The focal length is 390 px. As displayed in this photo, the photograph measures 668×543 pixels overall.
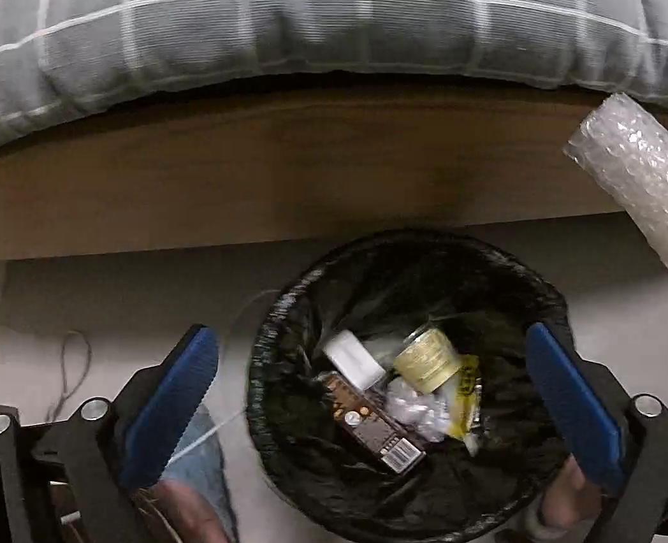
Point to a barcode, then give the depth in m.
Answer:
[403, 454], 0.430 m

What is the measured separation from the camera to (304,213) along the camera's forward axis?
11.99 inches

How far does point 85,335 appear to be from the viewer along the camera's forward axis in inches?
22.64

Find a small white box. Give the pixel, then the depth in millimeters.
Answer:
(354, 359), 478 millimeters

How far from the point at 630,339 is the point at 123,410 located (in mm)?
744

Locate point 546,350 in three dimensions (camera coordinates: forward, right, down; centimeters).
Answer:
(9.4, 5.7, 2.3)

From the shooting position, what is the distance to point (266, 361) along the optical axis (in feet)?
1.016

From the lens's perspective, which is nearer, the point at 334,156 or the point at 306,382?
the point at 334,156

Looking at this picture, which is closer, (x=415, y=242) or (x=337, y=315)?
(x=415, y=242)

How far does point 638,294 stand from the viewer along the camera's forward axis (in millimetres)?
570

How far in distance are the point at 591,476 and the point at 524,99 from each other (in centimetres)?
19.7

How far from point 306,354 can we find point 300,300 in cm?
8.3

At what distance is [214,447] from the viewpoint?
50.4 cm

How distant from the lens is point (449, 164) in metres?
0.251

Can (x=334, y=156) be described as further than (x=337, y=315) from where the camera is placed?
No

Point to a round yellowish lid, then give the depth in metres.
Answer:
[427, 359], 0.447 metres

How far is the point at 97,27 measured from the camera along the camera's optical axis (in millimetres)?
115

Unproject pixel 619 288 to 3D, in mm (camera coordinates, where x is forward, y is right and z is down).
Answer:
(576, 513, 47)

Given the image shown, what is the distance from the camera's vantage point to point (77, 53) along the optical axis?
121 millimetres

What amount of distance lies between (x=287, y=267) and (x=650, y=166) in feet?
1.731
